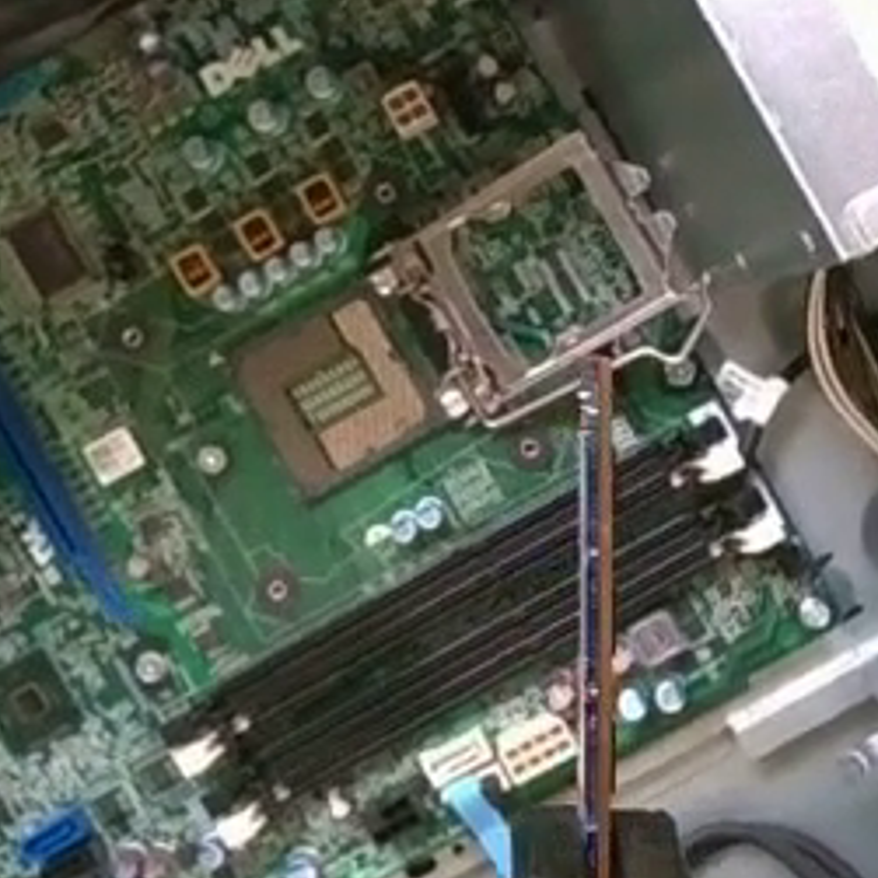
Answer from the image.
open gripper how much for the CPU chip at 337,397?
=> 4.0 cm
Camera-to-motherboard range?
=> 35.4 cm
